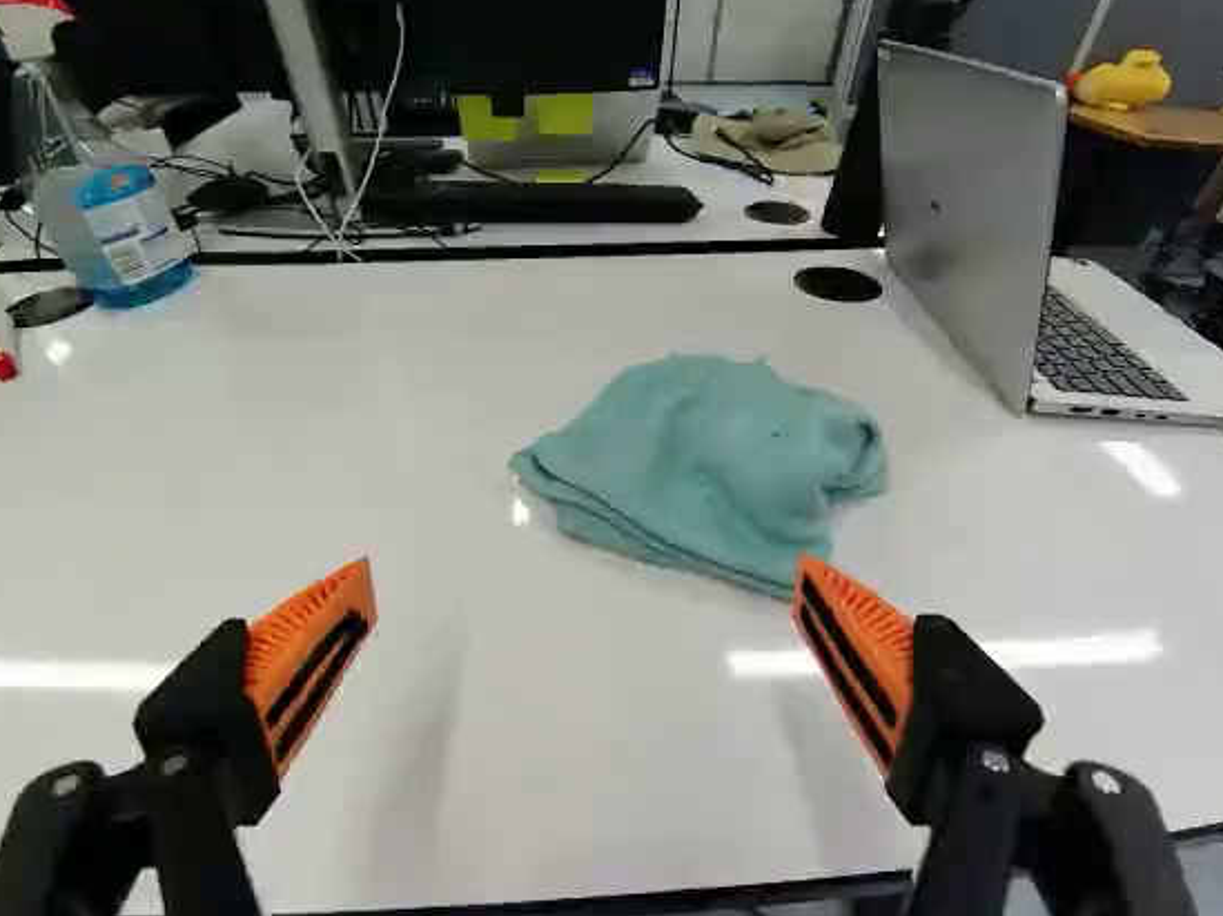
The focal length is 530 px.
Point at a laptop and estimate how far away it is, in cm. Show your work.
Location: (1059, 335)
Edge pixels: (884, 42), (1145, 420)
Apparent size = sqrt((1145 - 884)^2 + (420 - 42)^2) = 459 px
Physical size ≈ 37.4 cm
Depth = focal length * physical size / apparent size = 530 * 37.4 / 459 = 43.2 cm
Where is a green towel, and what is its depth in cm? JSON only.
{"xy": [702, 464], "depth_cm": 30.1}
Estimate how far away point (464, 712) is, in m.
0.23
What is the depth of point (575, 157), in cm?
90.5
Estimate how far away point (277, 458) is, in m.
0.36
